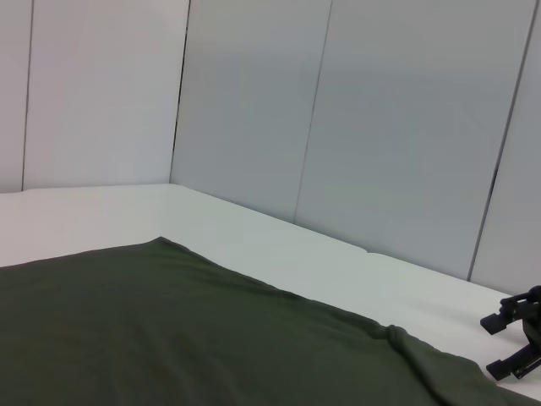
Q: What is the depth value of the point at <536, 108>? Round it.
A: 86 cm
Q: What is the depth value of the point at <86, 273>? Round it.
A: 68 cm
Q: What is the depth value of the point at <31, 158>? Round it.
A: 105 cm
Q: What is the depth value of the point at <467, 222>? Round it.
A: 94 cm
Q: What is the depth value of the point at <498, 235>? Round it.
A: 92 cm
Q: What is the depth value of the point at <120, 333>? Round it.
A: 54 cm
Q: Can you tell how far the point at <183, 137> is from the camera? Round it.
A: 132 cm
